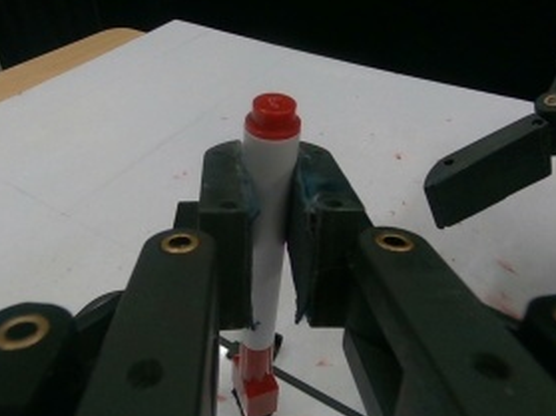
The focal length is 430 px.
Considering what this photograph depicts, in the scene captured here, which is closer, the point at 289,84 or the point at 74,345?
the point at 74,345

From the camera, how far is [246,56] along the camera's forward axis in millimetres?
401

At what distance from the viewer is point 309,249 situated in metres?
0.09

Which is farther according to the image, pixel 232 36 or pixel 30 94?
pixel 232 36

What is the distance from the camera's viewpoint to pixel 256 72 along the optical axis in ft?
1.23

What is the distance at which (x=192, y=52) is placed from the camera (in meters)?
0.41

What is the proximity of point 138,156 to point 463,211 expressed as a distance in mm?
203

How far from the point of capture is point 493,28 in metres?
0.50

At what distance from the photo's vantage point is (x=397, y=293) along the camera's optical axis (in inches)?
2.61

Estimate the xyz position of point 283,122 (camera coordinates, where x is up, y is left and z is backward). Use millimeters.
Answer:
(19, -1, -95)

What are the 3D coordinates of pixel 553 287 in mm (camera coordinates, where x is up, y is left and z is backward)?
(-37, -128, -212)

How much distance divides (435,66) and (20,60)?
147.4cm

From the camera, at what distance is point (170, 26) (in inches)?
17.95

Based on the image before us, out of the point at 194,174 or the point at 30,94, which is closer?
the point at 194,174

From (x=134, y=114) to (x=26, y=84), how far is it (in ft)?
0.45

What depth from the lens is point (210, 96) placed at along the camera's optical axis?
34.1 cm

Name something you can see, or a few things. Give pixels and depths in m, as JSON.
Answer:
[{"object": "red-capped whiteboard marker", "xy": [270, 237], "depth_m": 0.108}]

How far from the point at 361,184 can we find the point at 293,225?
0.553 feet
